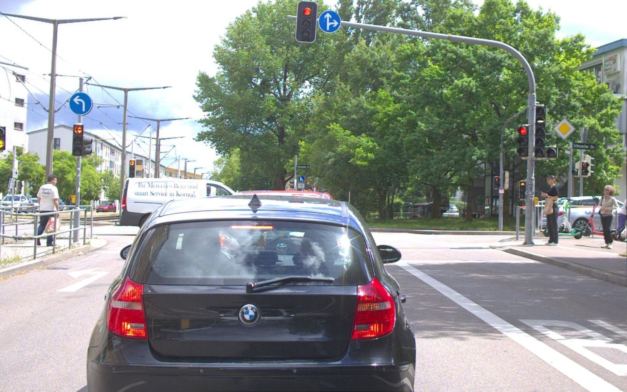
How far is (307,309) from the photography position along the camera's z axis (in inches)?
210

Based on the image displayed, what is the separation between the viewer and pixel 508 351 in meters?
10.4

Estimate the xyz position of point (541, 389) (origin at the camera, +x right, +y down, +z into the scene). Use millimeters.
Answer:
(1740, 1483, 8471)

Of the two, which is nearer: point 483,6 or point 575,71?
point 575,71

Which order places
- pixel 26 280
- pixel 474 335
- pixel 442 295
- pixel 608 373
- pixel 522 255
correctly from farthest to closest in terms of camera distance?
pixel 522 255
pixel 26 280
pixel 442 295
pixel 474 335
pixel 608 373

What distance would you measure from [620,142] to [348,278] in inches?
2095

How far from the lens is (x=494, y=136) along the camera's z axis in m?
64.7

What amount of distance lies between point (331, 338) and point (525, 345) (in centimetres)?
591

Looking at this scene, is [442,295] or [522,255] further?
[522,255]

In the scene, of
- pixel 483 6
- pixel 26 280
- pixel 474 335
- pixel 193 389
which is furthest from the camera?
pixel 483 6

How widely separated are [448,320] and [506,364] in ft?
10.6

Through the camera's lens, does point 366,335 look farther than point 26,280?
No

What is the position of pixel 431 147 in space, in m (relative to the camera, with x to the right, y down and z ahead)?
(6.62, -2.46, 61.54)

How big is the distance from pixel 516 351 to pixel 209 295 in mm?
5709

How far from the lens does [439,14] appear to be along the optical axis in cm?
7129

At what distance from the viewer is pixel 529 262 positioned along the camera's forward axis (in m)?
23.3

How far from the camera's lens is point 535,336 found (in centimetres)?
1155

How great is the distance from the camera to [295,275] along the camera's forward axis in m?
6.70

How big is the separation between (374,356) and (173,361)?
0.96 m

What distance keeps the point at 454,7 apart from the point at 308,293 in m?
65.6

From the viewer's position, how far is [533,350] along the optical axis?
34.6 ft

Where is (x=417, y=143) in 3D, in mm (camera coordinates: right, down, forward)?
(5847, -2658, 61793)

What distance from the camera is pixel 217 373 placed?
528 cm
